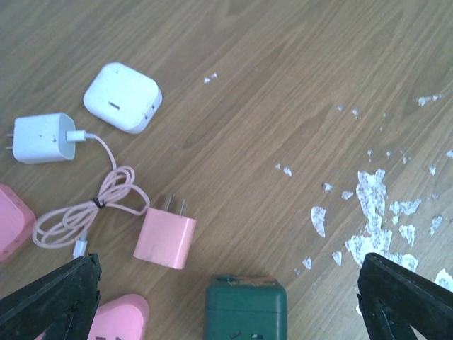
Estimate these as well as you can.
(1) 9 centimetres of clearance, enough for the white adapter near (123, 97)?
Solution: Yes.
(2) Find the depth of the white adapter near (123, 97). (Unit: centimetres) Roughly is fine. Just the number.
Solution: 27
(3) For this image, determine the depth of the pink charger near (18, 219). (Unit: centimetres) Roughly is fine. Just the number.
Solution: 24
